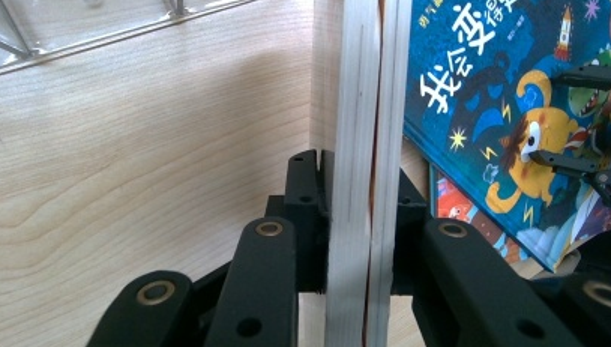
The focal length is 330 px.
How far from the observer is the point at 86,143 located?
0.188 metres

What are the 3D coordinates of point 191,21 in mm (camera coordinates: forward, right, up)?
(197, -69, 92)

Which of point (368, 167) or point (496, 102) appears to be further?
point (496, 102)

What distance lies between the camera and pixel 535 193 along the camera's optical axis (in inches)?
11.30

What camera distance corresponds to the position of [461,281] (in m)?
0.059

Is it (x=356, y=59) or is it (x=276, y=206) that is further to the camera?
(x=276, y=206)

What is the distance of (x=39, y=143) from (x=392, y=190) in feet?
0.653

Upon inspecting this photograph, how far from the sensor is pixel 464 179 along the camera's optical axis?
25.5cm

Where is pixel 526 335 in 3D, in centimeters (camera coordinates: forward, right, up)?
(4.7, 3.3, -2.4)

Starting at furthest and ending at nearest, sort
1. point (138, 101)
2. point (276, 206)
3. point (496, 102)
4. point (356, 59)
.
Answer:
point (496, 102) > point (138, 101) > point (276, 206) > point (356, 59)

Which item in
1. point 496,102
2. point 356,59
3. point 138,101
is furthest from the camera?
point 496,102

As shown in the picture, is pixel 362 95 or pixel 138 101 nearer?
pixel 362 95

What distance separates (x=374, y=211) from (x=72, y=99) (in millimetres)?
189

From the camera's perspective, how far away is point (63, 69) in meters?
0.179

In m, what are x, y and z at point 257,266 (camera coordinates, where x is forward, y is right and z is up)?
(0.064, -0.009, -0.018)

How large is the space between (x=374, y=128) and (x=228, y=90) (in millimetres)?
159

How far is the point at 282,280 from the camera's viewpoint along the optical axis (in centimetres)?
6.1

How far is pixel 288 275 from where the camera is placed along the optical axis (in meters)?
0.062

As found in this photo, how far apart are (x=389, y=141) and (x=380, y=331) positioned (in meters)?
0.046

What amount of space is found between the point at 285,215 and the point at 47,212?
0.177m

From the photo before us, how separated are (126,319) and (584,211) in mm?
404

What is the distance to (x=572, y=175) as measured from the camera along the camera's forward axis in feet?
0.838

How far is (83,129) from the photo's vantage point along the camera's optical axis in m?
0.187
